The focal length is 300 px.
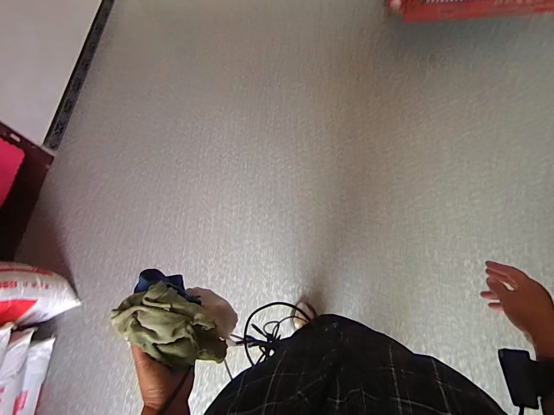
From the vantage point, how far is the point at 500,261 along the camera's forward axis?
1.26m

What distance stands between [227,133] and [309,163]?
0.58m

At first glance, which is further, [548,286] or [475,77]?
[475,77]

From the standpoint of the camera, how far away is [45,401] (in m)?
1.44

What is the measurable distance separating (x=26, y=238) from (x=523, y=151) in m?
2.84

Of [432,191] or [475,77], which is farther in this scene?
[475,77]

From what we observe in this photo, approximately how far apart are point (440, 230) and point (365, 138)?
1.976 ft

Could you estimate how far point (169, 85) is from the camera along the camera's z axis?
2131 mm

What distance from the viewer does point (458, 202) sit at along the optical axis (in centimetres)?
139.3

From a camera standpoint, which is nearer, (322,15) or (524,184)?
(524,184)

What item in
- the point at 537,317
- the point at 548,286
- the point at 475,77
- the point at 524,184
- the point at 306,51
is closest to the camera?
the point at 537,317

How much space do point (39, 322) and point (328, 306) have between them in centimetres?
138.5

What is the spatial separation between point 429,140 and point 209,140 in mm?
1241

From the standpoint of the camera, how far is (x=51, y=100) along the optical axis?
6.753ft

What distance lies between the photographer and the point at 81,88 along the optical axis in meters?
2.18

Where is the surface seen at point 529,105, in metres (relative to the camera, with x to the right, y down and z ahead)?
(1.247, -0.504, 1.485)

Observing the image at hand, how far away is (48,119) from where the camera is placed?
202.5cm

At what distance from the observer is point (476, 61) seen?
5.389ft

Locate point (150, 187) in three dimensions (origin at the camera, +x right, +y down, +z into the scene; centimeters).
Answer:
(-75.3, -11.7, 178.7)

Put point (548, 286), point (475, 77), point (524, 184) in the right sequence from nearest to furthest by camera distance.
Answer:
point (548, 286) < point (524, 184) < point (475, 77)

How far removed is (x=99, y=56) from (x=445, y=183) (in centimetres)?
252.7

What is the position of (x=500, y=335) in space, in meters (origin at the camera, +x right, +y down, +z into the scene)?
(0.855, 0.489, 1.151)

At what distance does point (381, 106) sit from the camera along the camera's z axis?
166.3 cm
